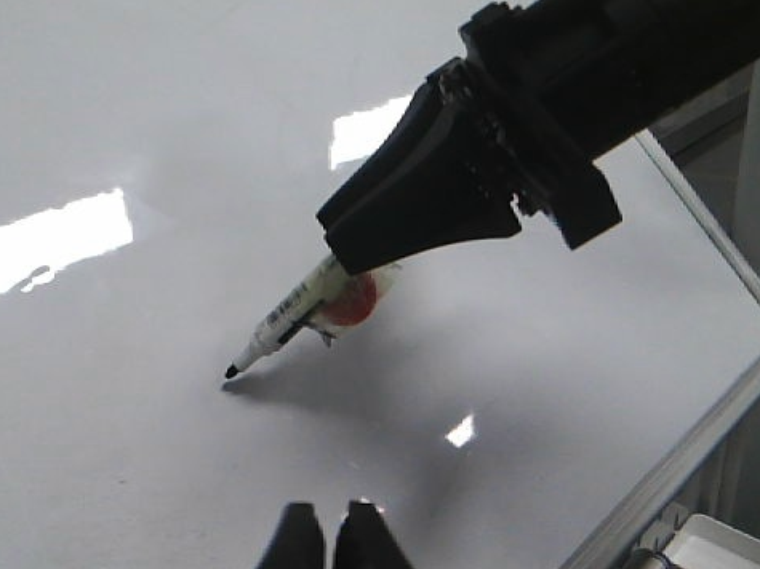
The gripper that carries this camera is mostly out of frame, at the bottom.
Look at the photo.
(1) How should I move, left or right, to get my gripper in line with the whiteboard near (10,128)? Return JSON.
Solution: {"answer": "left"}
(2) In the image seen by the wrist camera, must the arm shift upward or downward to aim at the whiteboard near (10,128)? Return JSON.
Solution: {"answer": "up"}
(3) In the approach direction, what's the distance between the fingertips and the whiteboard near (10,128)? [centimetres] Return JSON.
Solution: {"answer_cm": 26.4}
(4) side-to-side offset of the marker near (293,315) from fingertips
[centimetres] Return JSON. Positive means right.
Solution: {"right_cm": -1.2}
(5) Would the marker near (293,315) remain out ahead of the end effector after it moves 50 cm forward? Return JSON.
Solution: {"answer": false}
